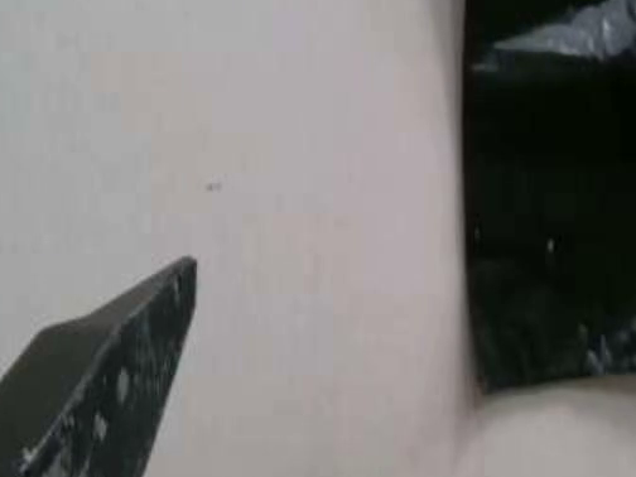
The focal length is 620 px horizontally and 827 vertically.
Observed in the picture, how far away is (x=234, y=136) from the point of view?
1.275 feet

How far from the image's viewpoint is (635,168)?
0.367 m

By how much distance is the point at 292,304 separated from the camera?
0.399 m

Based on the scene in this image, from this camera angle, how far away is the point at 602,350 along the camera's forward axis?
389mm

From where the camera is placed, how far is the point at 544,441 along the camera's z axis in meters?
0.406

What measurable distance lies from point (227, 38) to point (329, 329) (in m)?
0.149

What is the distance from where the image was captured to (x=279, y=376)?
1.324 feet

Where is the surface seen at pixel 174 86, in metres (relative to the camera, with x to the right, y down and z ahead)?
(-0.084, -0.069, 0.386)

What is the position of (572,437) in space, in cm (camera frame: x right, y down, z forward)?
(17.6, 10.3, 40.5)

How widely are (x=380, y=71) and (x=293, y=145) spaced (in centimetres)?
6.4

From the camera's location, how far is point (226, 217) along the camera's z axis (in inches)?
15.50

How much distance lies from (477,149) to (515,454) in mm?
160

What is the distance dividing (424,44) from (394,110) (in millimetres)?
35

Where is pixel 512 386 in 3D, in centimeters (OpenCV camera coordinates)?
(12.8, 7.3, 39.2)

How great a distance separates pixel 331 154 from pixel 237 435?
15.0 cm

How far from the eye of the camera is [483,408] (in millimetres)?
404

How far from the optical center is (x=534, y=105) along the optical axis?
369 millimetres
